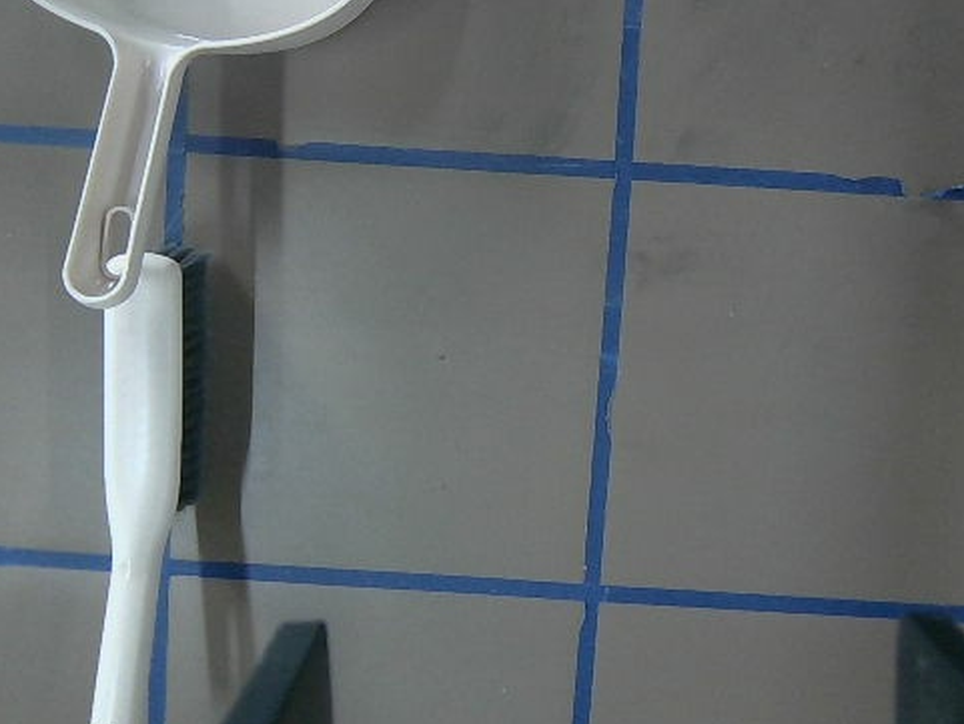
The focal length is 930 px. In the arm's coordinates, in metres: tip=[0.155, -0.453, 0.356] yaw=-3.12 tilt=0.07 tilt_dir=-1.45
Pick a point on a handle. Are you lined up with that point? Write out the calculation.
Handle: at (123, 189)
Where the gripper would land: (568, 391)
Offset right in the picture ≈ -0.208 m
Offset up in the picture ≈ 0.107 m
Picture right, in the arm's axes = (cos(yaw), sin(yaw)) = (cos(-3.12), sin(-3.12)) = (-1.000, -0.022)
Picture up, in the arm's axes = (-sin(yaw), cos(yaw)) = (0.022, -1.000)
Move = offset right · picture right + offset up · picture up = -0.208 · (-1.000, -0.022) + 0.107 · (0.022, -1.000) = (0.210, -0.102) m
Target = tip + move = (0.155, -0.453) + (0.210, -0.102) = (0.365, -0.555) m
Length of the move = √(0.210² + (-0.102)²) = 0.233 m
Lined up (within 0.02 m)? 0.233 ≥ 0.02, so no
